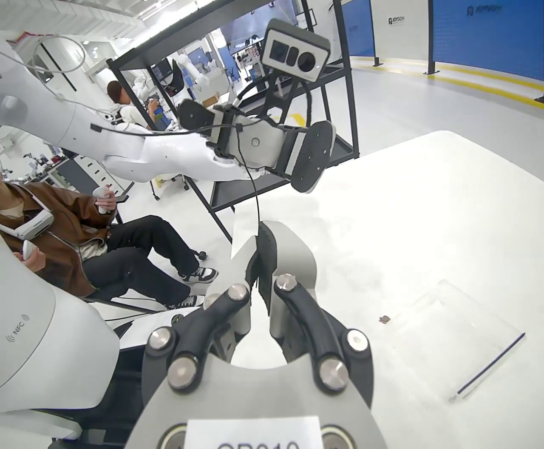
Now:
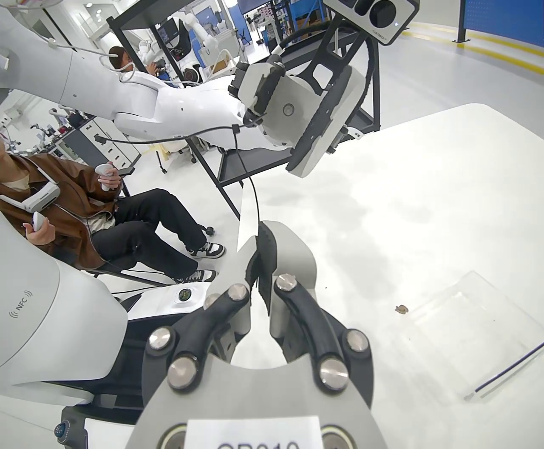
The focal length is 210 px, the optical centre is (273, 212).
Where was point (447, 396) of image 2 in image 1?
[431, 399]
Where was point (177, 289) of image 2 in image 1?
[169, 315]
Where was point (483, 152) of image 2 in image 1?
[449, 173]
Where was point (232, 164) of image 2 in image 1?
[224, 190]
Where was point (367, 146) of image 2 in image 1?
[348, 172]
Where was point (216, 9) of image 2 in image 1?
[206, 50]
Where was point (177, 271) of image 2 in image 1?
[169, 296]
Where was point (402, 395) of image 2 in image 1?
[390, 400]
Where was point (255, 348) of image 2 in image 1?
[249, 365]
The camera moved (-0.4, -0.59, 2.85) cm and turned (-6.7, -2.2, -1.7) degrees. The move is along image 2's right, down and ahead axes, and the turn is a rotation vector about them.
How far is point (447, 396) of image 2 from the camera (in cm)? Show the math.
Match in image 1: (431, 399)
Lens distortion: too large to triangulate
Depth by eye ~ 18.6 cm
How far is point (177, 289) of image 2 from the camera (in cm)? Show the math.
Match in image 1: (169, 315)
Lens distortion: small
With the camera's turn undone = (169, 315) rotated by (6.7, 2.2, 1.7) degrees = (181, 282)
Shift in y = 282 - 289 = -7 px, too small to triangulate
Depth by eye ~ 60.4 cm
